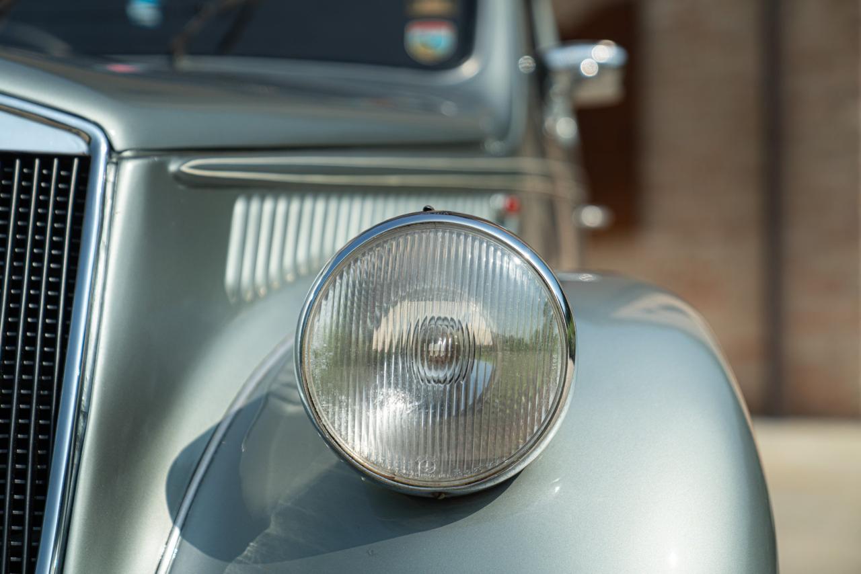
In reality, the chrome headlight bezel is 21 centimeters wide.
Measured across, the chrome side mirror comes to 11 centimeters.
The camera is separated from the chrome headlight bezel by 103 centimeters.
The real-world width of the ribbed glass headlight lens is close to 21 centimeters.
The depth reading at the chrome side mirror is 185 centimeters.
